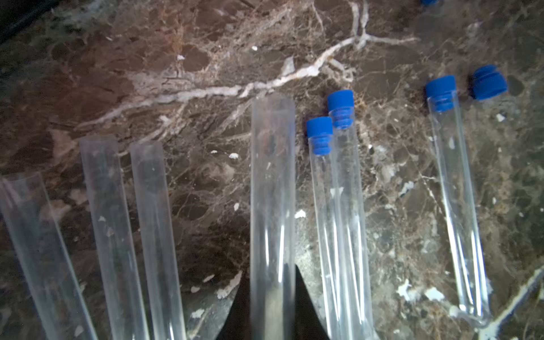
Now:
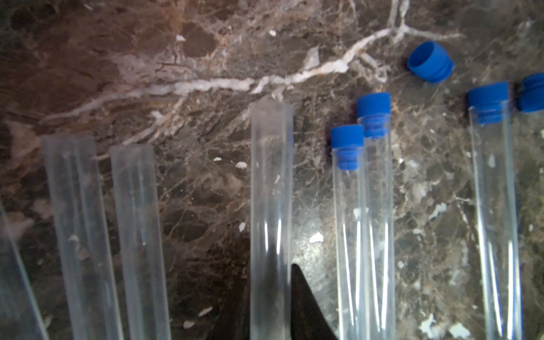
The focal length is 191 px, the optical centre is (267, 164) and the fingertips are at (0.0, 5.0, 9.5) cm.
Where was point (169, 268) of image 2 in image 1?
[178, 242]
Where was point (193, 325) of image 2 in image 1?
[199, 290]
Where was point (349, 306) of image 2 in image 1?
[330, 272]
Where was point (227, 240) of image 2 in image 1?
[225, 217]
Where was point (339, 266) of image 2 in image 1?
[319, 238]
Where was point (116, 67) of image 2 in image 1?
[131, 83]
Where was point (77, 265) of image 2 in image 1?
[106, 241]
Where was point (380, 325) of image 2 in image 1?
[358, 288]
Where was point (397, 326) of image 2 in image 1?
[376, 289]
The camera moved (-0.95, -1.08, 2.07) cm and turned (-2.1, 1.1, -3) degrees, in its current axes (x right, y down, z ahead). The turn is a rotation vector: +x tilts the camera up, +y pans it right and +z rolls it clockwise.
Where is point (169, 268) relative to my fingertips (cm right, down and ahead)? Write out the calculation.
Match in image 1: (178, 242)
Lens distortion: small
Without the rotation = (178, 242) rotated by (2.1, -1.1, 3) degrees = (171, 230)
Parallax in y = 230 - 268 = -38 px
Pixels from centre = 230 - 164 = 66 px
Depth = (focal length * move down - pixels from centre * move ahead) / parallax = (191 * (-1.08) - 66 * 2.07) / (-38) = (-206.28 - 136.62) / (-38) = -342.9 / (-38) = 9.0 cm
Right of the camera ≈ -4.6 cm
Down from the camera ≈ 4.6 cm
Offset = (right, down, depth) - fingertips = (-4.6, 4.6, 9.0) - (0.0, 5.0, 9.5) = (-4.6, -0.4, -0.5) cm
Would the fingertips close on that exact spot? maybe
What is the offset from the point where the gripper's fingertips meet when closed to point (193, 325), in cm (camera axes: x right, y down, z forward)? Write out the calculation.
Match in image 1: (199, 290)
Lens distortion: small
Without the rotation = (199, 290) rotated by (2.1, -1.1, 3) degrees = (190, 277)
Parallax in y = 277 - 325 = -48 px
Pixels from centre = 277 - 164 = 113 px
Depth = (focal length * move down - pixels from centre * move ahead) / parallax = (191 * (-1.08) - 113 * 2.07) / (-48) = (-206.28 - 233.91) / (-48) = -440.19 / (-48) = 9.2 cm
Right of the camera ≈ -3.5 cm
Down from the camera ≈ 7.3 cm
Offset = (right, down, depth) - fingertips = (-3.5, 7.3, 9.2) - (0.0, 5.0, 9.5) = (-3.5, 2.3, -0.3) cm
Would the fingertips close on that exact spot? no
